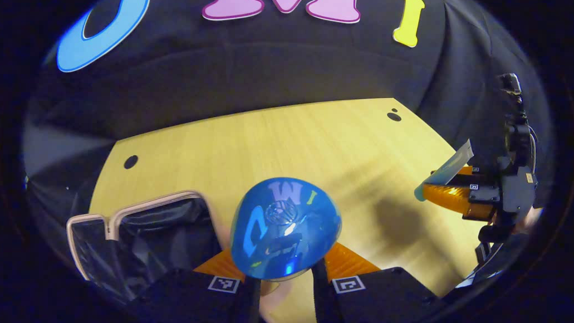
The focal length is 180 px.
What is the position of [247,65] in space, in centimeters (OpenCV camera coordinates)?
(-9.3, -25.2, 35.1)

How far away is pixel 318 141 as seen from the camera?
44.5cm

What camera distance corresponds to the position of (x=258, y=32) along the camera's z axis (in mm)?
278

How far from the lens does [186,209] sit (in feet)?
0.825

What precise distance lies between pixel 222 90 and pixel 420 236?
59.9 centimetres

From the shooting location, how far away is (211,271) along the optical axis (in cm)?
7.8

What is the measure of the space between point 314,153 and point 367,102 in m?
0.371

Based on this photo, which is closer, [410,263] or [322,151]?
[410,263]

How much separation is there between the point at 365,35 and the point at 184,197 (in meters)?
0.585

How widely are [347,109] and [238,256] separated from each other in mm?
574

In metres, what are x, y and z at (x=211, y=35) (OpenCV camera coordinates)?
(-0.155, -0.286, 0.252)

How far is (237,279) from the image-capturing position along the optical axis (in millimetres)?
70

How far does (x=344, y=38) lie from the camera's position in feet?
1.092

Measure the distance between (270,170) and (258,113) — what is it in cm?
23.6

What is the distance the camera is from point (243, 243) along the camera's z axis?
0.077 metres

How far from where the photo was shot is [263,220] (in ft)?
0.260

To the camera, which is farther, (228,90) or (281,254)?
(228,90)

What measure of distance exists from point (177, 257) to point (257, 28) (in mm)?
515

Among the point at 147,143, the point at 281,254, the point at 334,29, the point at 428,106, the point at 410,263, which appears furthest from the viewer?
the point at 428,106

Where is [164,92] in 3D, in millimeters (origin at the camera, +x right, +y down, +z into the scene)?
(-304, -189, 332)

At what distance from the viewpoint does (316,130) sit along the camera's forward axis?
47.1cm

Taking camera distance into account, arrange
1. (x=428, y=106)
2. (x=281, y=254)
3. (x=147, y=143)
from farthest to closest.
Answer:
(x=428, y=106) → (x=147, y=143) → (x=281, y=254)

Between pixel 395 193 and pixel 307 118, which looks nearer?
pixel 395 193
